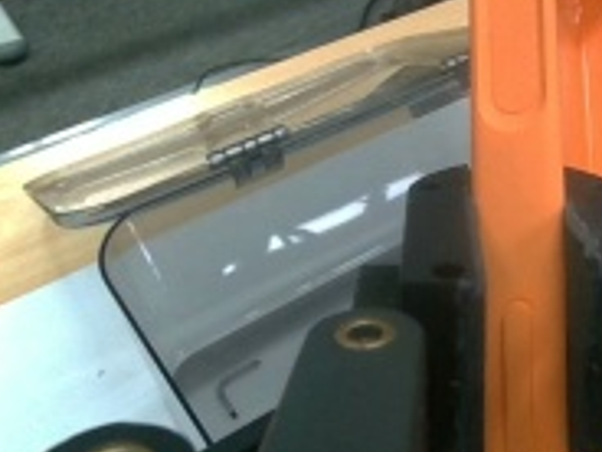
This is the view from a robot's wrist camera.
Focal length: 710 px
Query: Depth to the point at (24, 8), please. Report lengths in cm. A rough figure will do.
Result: 145 centimetres.
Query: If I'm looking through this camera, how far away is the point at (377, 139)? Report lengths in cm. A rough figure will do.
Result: 40 centimetres.
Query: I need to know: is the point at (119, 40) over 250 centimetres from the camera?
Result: No.
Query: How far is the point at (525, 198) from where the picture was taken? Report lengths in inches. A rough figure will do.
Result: 4 inches.
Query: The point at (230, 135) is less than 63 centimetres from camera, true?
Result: Yes.
